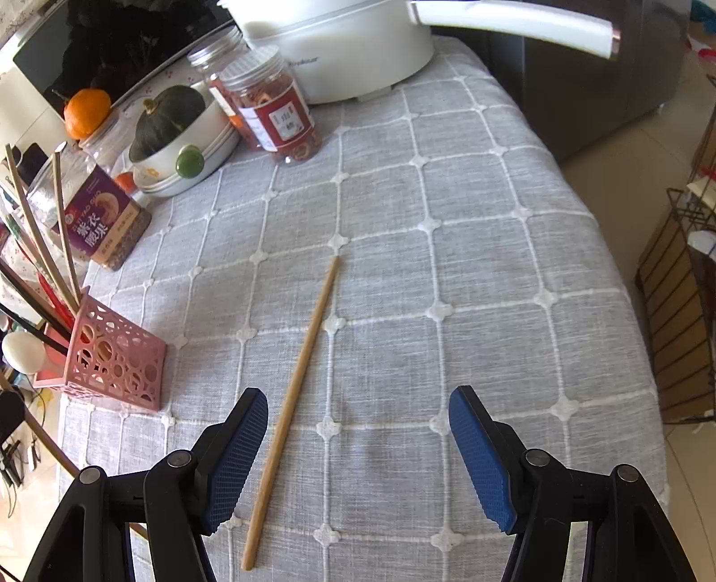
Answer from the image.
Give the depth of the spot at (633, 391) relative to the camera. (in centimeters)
14.4 centimeters
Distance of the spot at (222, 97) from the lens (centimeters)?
27.2 centimeters
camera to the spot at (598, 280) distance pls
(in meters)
0.181 meters
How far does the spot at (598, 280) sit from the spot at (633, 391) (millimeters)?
79 millimeters
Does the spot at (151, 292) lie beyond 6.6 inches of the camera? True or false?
true
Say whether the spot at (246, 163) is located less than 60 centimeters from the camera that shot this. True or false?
true
